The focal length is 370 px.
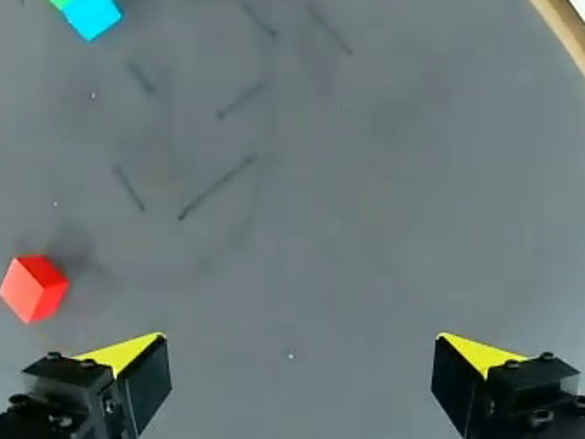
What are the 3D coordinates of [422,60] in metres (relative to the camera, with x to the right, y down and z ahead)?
(0.084, -0.105, 0.216)

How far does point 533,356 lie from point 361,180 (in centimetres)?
18.9

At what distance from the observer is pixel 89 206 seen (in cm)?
20.9

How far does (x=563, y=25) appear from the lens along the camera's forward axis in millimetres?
951

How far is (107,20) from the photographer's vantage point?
7.93 inches

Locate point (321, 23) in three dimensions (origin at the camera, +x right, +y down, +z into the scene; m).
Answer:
(0.017, -0.127, 0.214)

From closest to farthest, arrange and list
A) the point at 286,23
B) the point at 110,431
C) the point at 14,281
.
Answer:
the point at 110,431 → the point at 14,281 → the point at 286,23

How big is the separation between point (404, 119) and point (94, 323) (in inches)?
9.31

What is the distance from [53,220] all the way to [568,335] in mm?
387

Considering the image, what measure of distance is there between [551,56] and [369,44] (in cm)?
15.7

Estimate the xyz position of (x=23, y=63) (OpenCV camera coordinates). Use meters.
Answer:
(-0.209, -0.117, 0.208)

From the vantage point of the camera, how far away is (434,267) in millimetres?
216

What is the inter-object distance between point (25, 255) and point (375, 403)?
0.844 feet

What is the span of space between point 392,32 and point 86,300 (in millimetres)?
266

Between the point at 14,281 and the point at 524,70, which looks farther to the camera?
the point at 524,70

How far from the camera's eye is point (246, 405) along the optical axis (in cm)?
21.2

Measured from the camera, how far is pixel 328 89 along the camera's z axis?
0.702ft

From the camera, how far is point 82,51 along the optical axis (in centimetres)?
20.9

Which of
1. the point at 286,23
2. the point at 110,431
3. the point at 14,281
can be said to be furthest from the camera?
the point at 286,23

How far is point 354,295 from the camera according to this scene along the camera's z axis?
0.704 ft

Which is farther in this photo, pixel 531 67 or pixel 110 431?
pixel 531 67

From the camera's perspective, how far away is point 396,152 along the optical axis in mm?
215

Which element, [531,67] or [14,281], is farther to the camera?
[531,67]
